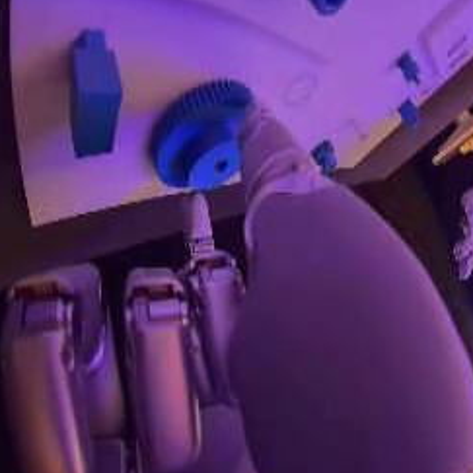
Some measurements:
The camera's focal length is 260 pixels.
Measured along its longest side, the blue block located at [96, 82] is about 3.2 centimetres.
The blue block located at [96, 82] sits 5.7 centimetres from the camera.
